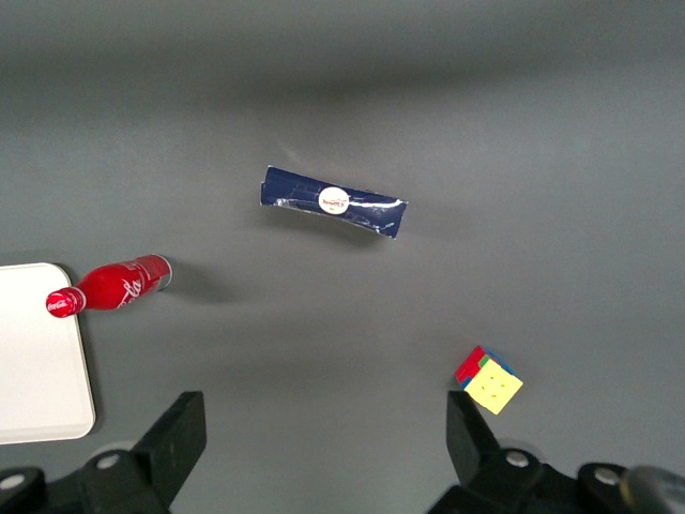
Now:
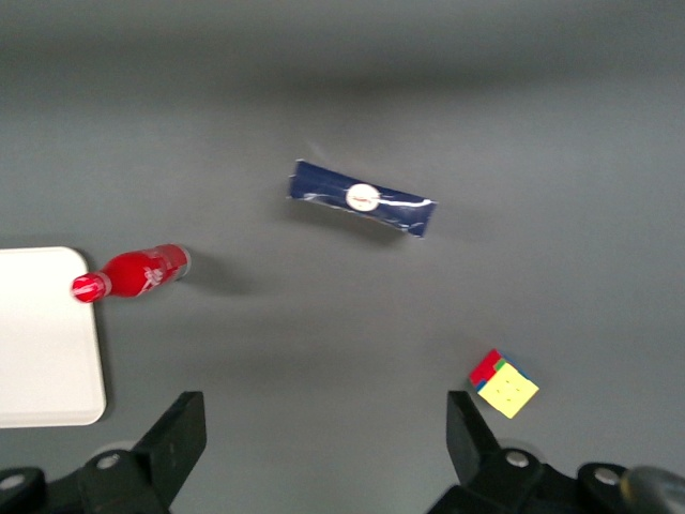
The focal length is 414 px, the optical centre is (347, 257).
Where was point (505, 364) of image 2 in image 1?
[489, 360]
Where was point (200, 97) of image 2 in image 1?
[174, 108]
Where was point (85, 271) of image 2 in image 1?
[65, 285]
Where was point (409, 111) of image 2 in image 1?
[381, 113]
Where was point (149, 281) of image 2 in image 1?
[128, 292]
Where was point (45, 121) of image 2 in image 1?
[21, 138]
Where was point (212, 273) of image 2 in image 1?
[194, 282]
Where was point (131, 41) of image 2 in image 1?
[102, 55]
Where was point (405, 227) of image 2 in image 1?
[377, 228]
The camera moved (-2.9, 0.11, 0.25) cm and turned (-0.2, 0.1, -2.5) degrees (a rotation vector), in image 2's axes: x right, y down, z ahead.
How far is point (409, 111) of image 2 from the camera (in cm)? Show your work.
Same point in image 1: (381, 113)
Lens distortion: small
With the camera's turn undone = (381, 113) rotated by (0.2, -0.1, 2.5) degrees = (387, 113)
Parallax in x = 387 − 409 = -22 px
Pixels from centre = 387 − 347 = 40 px
Depth = (focal length × move right − pixels from centre × move ahead) ÷ parallax = (414 × (-2.9) − 40 × 0.25) ÷ (-22) = (-1200.6 − 10) ÷ (-22) = -1210.6 ÷ (-22) = 55.0 cm
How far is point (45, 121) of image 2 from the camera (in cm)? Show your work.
Same point in image 1: (21, 138)
Lens distortion: small
With the camera's turn undone = (21, 138) rotated by (0.2, -0.1, 2.5) degrees = (25, 122)
Parallax in x = 25 − 45 = -20 px
Pixels from centre = 25 − 347 = -322 px
Depth = (focal length × move right − pixels from centre × move ahead) ÷ parallax = (414 × (-2.9) − (-322) × 0.25) ÷ (-20) = (-1200.6 − (-80.5)) ÷ (-20) = -1120.1 ÷ (-20) = 56.0 cm
